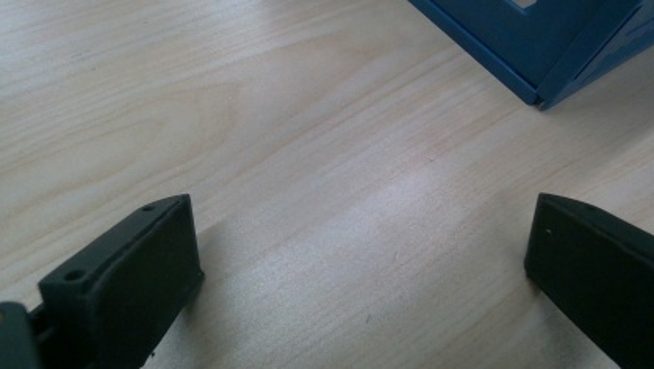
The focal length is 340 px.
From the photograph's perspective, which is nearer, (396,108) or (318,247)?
(318,247)

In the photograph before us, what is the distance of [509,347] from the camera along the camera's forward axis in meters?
0.09

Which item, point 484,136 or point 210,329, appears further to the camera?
point 484,136

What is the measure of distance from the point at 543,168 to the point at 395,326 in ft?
0.24

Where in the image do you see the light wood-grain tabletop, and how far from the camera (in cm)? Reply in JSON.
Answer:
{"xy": [309, 154], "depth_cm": 11.3}

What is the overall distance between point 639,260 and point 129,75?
0.514ft

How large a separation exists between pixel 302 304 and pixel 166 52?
4.38 inches

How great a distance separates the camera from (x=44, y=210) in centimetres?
10.4

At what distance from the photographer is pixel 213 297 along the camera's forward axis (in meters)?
0.09

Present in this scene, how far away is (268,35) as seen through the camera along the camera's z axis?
139 mm

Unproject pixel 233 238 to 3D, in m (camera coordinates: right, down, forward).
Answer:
(-0.027, 0.016, 0.100)

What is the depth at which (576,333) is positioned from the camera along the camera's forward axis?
88 millimetres

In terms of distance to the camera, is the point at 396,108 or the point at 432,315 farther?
the point at 396,108

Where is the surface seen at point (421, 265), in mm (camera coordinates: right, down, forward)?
(27, 23, 96)

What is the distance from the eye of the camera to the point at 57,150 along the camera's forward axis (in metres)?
0.11

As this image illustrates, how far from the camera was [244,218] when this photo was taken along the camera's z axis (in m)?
0.10

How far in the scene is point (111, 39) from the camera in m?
0.14

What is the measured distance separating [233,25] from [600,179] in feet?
0.48
